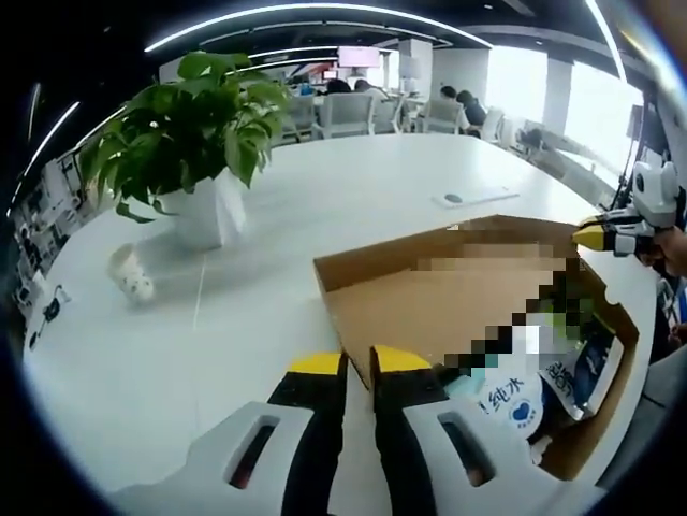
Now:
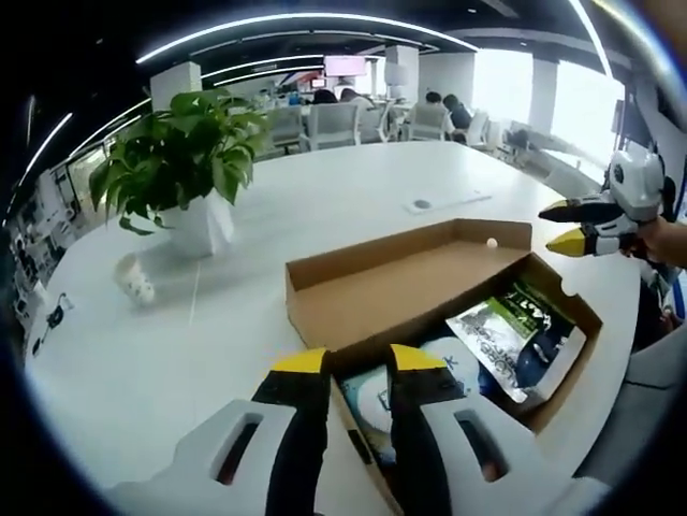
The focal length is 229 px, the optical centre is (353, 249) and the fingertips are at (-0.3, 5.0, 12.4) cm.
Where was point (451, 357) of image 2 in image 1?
[515, 375]
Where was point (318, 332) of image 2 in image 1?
[353, 337]
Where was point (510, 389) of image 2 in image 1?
[570, 407]
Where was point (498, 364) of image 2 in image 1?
[558, 380]
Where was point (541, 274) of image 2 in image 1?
[587, 281]
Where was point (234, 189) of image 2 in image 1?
[250, 169]
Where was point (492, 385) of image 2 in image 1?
[554, 402]
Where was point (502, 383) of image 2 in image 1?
[563, 400]
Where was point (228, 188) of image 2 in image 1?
[243, 168]
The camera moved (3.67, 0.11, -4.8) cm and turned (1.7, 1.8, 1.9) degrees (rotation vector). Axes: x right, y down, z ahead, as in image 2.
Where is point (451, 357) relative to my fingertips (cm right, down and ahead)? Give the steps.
Same point in image 1: (515, 375)
Lens distortion: too large to triangulate
Depth ≈ 17.2 cm
Right of the camera ≈ 8.7 cm
Down from the camera ≈ 9.5 cm
From the fingertips = (right, down, depth) - fingertips = (8.7, 9.5, 17.2) - (-0.3, 5.0, 12.4) = (9.0, 4.5, 4.8) cm
Between the fingers? no
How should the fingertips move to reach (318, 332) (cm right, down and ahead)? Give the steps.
Same point in image 1: (353, 337)
Lens distortion: too large to triangulate
Depth ≈ 19.9 cm
Right of the camera ≈ -3.2 cm
Down from the camera ≈ 7.6 cm
From the fingertips = (right, down, depth) - fingertips = (-3.2, 7.6, 19.9) - (-0.3, 5.0, 12.4) = (-2.9, 2.6, 7.5) cm
Between the fingers? no
